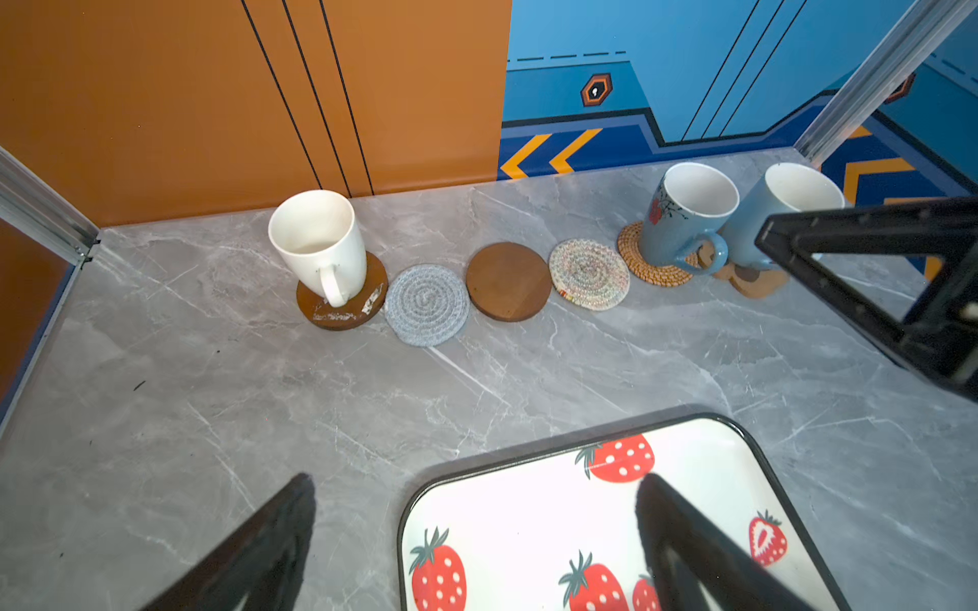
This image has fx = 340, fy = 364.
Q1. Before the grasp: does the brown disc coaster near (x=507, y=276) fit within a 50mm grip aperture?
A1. no

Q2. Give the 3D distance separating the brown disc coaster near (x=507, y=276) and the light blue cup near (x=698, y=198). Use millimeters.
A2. about 251mm

